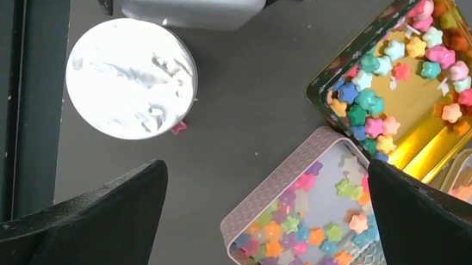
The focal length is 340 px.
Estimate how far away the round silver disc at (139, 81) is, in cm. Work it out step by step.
True size ~ 8.3 cm
Endpoints: (66, 67), (195, 92)
Size in pixels = sqrt((195 - 66)**2 + (92 - 67)**2) = 131 px
Distance from the camera = focal length * true size / size in pixels = 340 * 8.3 / 131 = 21.5 cm
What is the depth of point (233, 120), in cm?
35.8
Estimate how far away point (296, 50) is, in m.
0.360
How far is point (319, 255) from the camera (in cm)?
41.2
